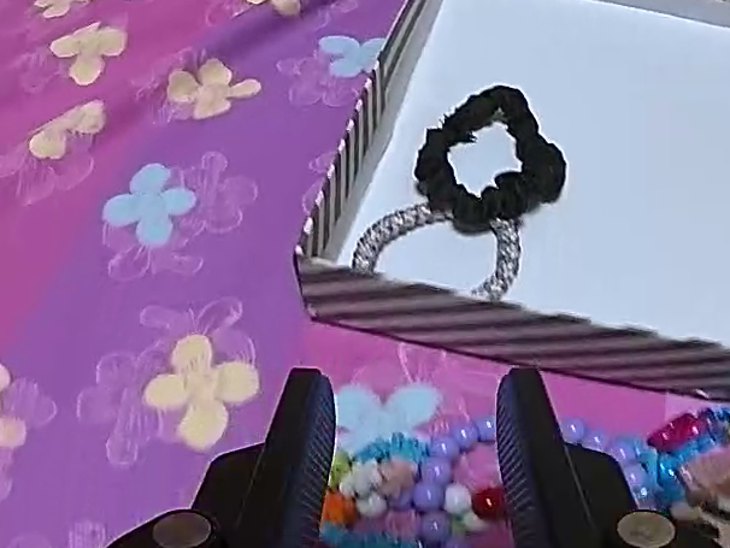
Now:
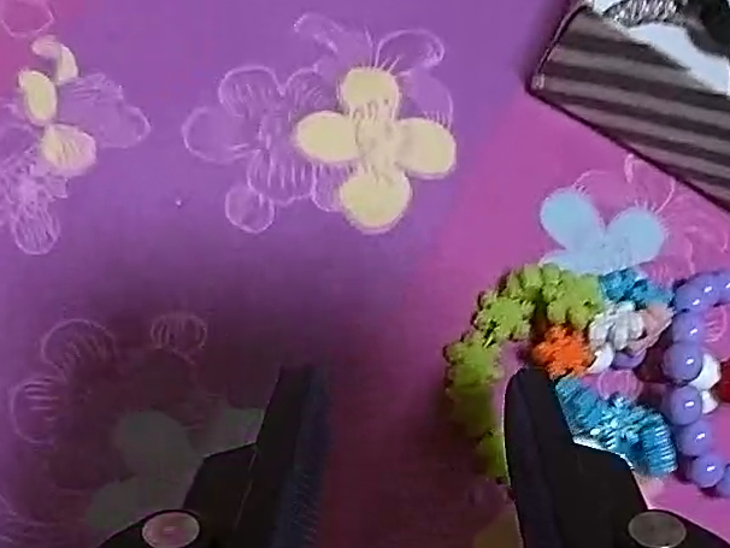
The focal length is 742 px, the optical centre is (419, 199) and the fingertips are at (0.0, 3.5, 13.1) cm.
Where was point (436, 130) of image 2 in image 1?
[242, 367]
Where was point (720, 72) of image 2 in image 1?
[483, 250]
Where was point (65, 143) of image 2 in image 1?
[8, 428]
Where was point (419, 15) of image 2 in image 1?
[227, 284]
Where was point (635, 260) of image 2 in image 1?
[411, 424]
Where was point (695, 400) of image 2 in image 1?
[444, 522]
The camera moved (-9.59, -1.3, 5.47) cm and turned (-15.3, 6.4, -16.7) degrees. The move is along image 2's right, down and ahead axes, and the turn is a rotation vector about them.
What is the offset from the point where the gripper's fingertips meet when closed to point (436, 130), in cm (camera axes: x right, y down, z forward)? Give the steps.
Match in image 1: (242, 367)
Lens distortion: small
Without the rotation = (242, 367) rotated by (15.3, -6.4, 16.7) degrees = (142, 100)
Shift in x = 142 - 436 = -294 px
Pixels from centre = 142 - 419 = -277 px
Depth = (focal length * move right - pixels from centre * move ahead) / shift = (742 * (-9.59) - (-277) * 5.47) / (-294) = (-7115.78 - (-1515.19)) / (-294) = -5600.59 / (-294) = 19.0 cm
Right of the camera = (x - centre x) * depth / focal length = (436 - 419) * 19.0 / 742 = 0.4 cm
Down from the camera = (y - centre y) * depth / focal length = (130 - 199) * 19.0 / 742 = -1.8 cm
Offset = (right, down, depth) - fingertips = (0.4, -1.8, 19.0) - (0.0, 3.5, 13.1) = (0.4, -5.3, 5.9) cm
Would the fingertips close on that exact spot? no
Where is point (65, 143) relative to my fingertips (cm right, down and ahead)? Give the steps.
Match in image 1: (8, 428)
Lens distortion: too large to triangulate
Depth ≈ 15.8 cm
Right of the camera ≈ -8.2 cm
Down from the camera ≈ -1.3 cm
Offset = (right, down, depth) - fingertips = (-8.2, -1.3, 15.8) - (0.0, 3.5, 13.1) = (-8.2, -4.8, 2.7) cm
Would the fingertips close on that exact spot? no
